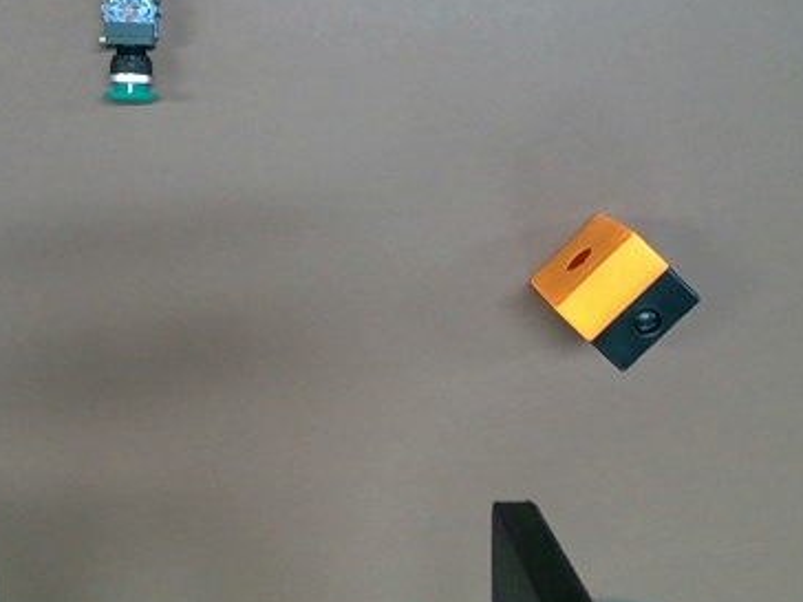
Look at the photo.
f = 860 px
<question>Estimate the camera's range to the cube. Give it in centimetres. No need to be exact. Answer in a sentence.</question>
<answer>I'd say 55cm.</answer>
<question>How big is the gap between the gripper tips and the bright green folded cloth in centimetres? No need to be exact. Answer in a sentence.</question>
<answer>There isn't a bright green folded cloth in this view.</answer>
